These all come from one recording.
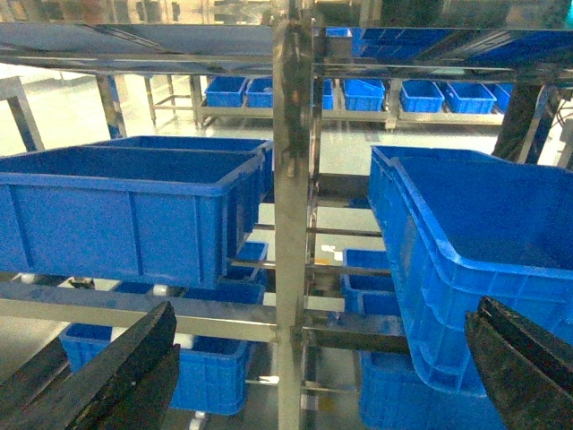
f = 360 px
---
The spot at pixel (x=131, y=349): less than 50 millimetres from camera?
No
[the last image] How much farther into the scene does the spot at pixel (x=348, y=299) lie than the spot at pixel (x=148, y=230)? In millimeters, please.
524 millimetres
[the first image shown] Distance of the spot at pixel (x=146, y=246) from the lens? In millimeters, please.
544 millimetres
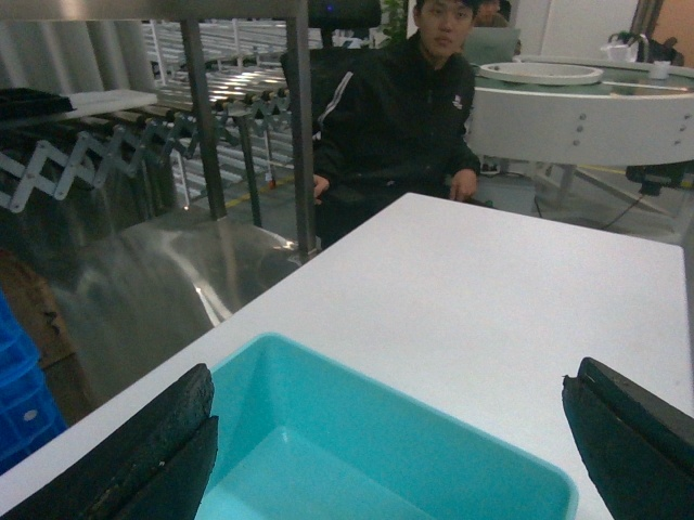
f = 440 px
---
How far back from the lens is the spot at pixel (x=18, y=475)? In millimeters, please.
360 millimetres
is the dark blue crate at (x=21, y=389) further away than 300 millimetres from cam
Yes
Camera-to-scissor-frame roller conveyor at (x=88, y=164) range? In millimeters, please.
1296 millimetres
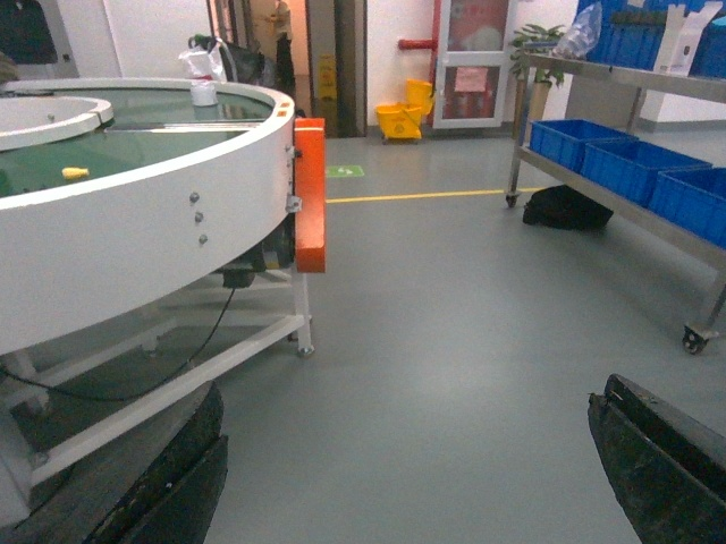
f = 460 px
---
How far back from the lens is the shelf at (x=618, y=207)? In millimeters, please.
1976 millimetres
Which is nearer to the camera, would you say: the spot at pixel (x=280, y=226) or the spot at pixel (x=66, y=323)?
The spot at pixel (x=66, y=323)
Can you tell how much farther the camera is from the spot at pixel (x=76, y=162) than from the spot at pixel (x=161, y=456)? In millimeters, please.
926 millimetres
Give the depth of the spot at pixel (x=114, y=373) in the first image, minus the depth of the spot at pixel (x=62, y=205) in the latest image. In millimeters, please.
-648 millimetres
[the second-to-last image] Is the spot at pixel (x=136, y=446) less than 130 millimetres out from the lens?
Yes
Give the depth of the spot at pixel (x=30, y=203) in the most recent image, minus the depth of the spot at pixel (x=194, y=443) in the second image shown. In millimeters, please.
600 millimetres
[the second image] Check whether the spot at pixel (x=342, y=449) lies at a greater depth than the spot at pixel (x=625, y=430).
Yes
